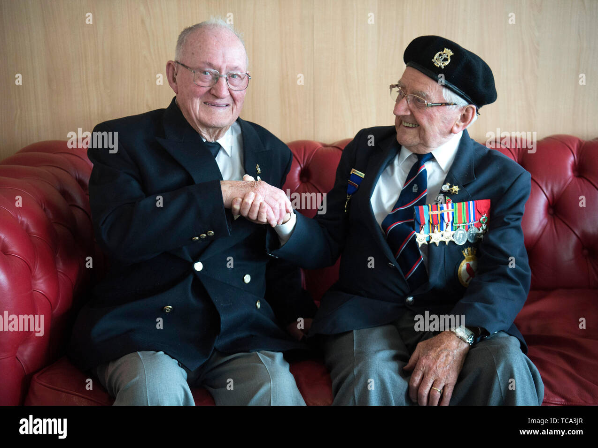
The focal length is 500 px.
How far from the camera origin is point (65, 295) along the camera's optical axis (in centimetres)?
158

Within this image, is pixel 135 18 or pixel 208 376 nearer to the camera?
pixel 208 376

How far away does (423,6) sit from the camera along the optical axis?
2228mm

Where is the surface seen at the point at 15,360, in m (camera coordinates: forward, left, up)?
(1.40, 0.79, -0.38)

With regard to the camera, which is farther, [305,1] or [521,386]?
[305,1]

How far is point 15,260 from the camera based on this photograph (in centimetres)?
137

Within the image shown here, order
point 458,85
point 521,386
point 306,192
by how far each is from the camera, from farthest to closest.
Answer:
point 306,192
point 458,85
point 521,386

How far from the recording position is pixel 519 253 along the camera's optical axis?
1.54 m

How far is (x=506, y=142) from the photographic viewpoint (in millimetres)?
2127

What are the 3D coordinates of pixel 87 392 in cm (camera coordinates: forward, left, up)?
(141, 60, -48)

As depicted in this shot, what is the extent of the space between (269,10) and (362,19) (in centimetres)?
42

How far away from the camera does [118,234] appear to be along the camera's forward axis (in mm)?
1449

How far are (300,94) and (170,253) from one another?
110 centimetres

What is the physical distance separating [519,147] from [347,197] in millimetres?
878

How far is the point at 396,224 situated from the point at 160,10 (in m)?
1.47

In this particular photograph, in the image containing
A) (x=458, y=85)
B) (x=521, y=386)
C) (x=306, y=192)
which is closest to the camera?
(x=521, y=386)

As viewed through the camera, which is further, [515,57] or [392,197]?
[515,57]

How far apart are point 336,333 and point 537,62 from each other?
1592 millimetres

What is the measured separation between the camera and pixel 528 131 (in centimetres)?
231

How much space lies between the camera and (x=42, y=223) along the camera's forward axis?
5.05 ft

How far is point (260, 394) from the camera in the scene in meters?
1.38

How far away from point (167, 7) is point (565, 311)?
2.07 meters

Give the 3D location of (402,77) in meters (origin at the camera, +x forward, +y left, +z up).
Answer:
(1.61, -0.33, 0.47)
